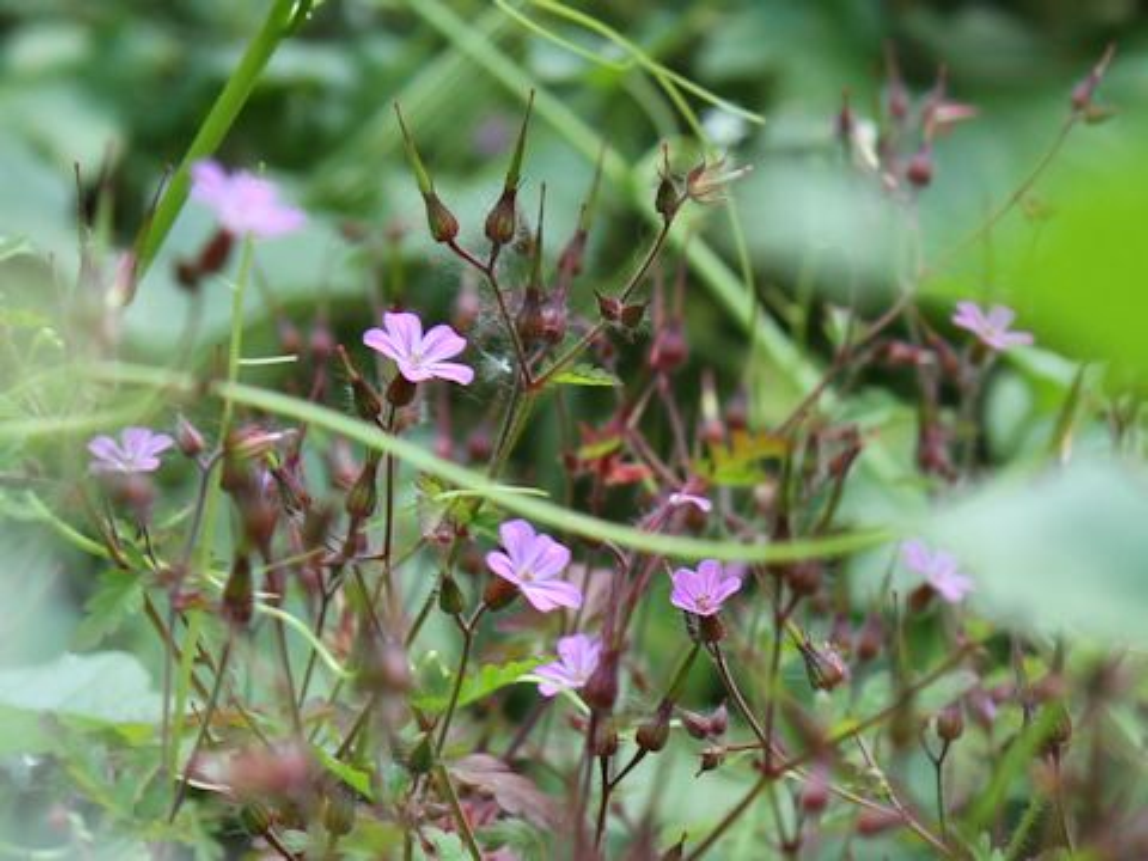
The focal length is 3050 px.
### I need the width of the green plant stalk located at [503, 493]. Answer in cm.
approx. 0.3 cm

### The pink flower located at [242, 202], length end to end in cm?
approx. 1.4 cm

